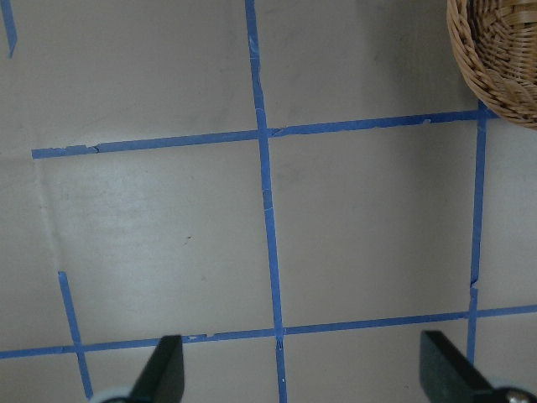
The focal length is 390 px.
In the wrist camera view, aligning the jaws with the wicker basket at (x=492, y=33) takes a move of 20.8 centimetres to the right and 19.9 centimetres up.
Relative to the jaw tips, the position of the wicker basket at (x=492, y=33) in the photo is higher.
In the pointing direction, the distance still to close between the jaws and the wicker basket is 24.9 centimetres.
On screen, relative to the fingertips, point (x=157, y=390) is lower.
